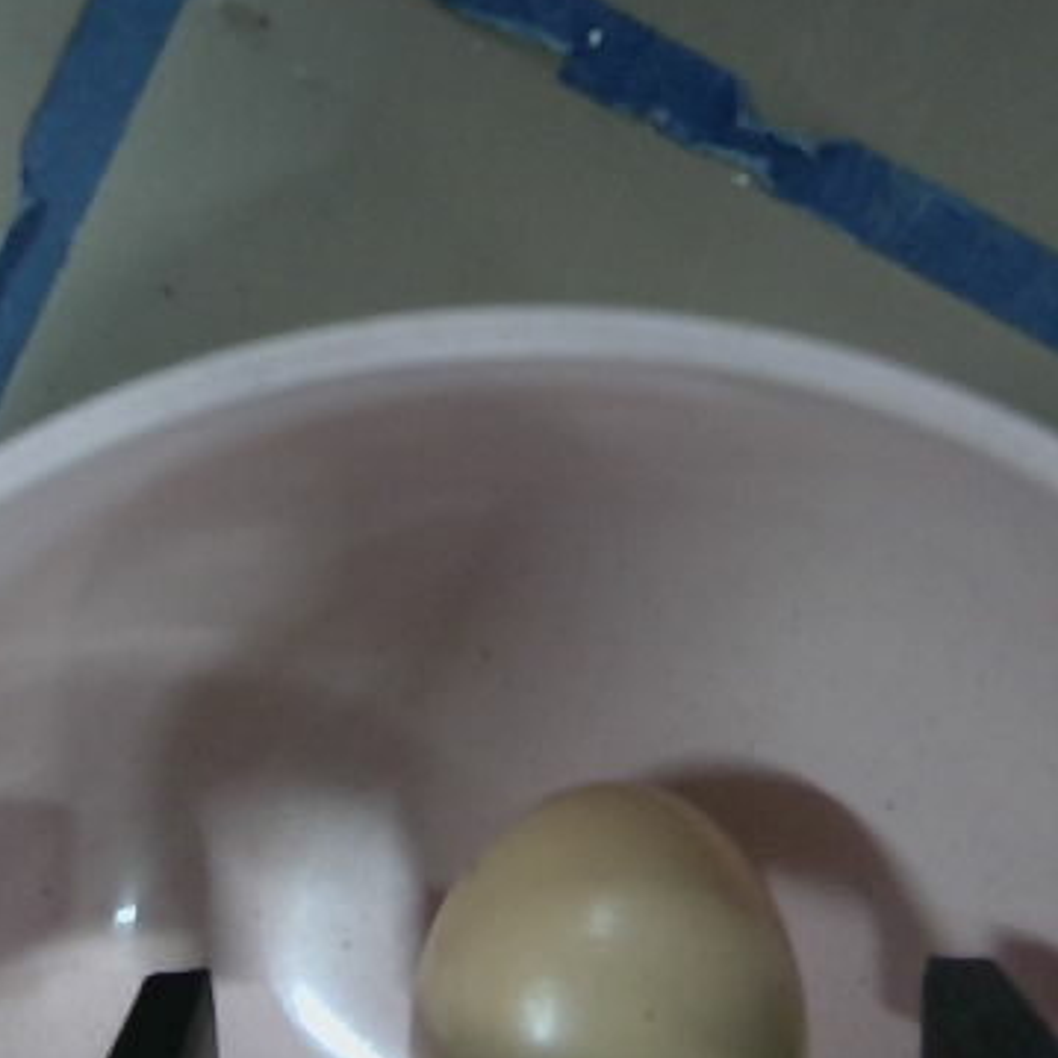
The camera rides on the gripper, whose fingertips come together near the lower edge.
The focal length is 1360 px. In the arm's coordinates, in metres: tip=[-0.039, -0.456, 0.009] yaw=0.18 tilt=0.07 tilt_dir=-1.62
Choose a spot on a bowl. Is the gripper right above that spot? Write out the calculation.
Bowl: pixel (201, 676)
Going straight down, the gripper lands at: (561, 1021)
Offset right in the image ≈ -0.041 m
Offset up in the image ≈ 0.042 m
Image right, in the arm's axes = (cos(yaw), sin(yaw)) = (cos(0.18), sin(0.18)) = (0.984, 0.179)
Image up, in the arm's axes = (-sin(yaw), cos(yaw)) = (-0.179, 0.984)
Move = offset right · image right + offset up · image up = -0.041 · (0.984, 0.179) + 0.042 · (-0.179, 0.984) = (-0.048, 0.034) m
New position = tip + move = (-0.039, -0.456) + (-0.048, 0.034) = (-0.087, -0.422) m
Distance to move = √((-0.048)² + 0.034²) = 0.059 m
Lined up (within 0.02 m)? 0.059 ≥ 0.02, so no
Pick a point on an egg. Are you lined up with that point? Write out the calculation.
Egg: pixel (608, 985)
Going straight down, the gripper lands at: (561, 1021)
Offset right in the image ≈ 0.003 m
Offset up in the image ≈ 0.017 m
Image right, in the arm's axes = (cos(yaw), sin(yaw)) = (cos(0.18), sin(0.18)) = (0.984, 0.179)
Image up, in the arm's axes = (-sin(yaw), cos(yaw)) = (-0.179, 0.984)
Move = offset right · image right + offset up · image up = 0.003 · (0.984, 0.179) + 0.017 · (-0.179, 0.984) = (0.000, 0.017) m
New position = tip + move = (-0.039, -0.456) + (0.000, 0.017) = (-0.039, -0.439) m
Distance to move = √(0.000² + 0.017²) = 0.017 m
Lined up (within 0.02 m)? 0.017 < 0.02, so yes
